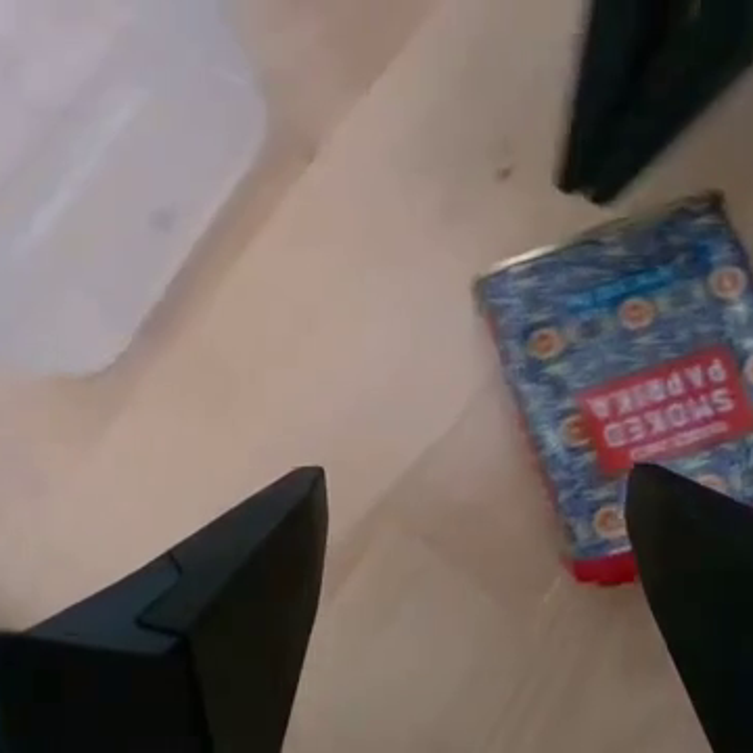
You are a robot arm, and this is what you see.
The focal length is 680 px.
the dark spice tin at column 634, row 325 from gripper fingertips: 7.5 centimetres
